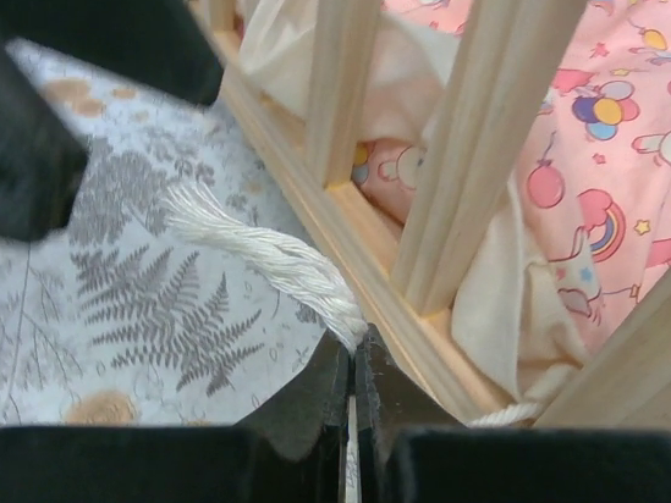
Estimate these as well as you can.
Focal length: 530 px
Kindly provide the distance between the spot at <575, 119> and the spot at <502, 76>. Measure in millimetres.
122
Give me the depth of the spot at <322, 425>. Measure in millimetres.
77
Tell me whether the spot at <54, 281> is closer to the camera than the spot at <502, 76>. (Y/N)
N
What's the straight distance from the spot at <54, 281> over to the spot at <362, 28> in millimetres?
278
